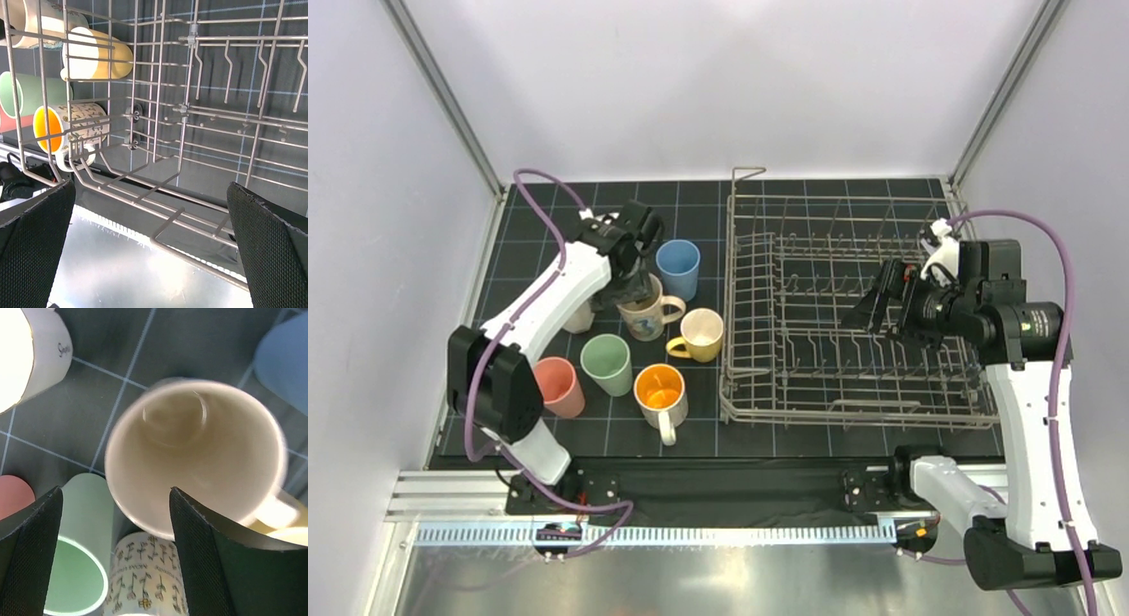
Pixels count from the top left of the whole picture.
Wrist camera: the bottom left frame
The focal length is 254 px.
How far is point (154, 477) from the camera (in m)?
0.199
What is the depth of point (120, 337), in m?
0.238
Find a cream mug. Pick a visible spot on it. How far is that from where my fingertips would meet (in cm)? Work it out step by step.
Where the fingertips would meet: at (115, 493), depth ≈ 14.9 cm
Cream mug: at (198, 448), depth ≈ 23.7 cm
Forward = object depth − fingertip depth = 23.7 − 14.9 = 8.8 cm
Right of the fingertips ≈ 7.6 cm
Down from the fingertips ≈ -3.1 cm
Total distance = √(forward² + right² + down²) = √(8.8² + 7.6² + (-3.1)²) = 12.0 cm
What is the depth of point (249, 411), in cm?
13.1
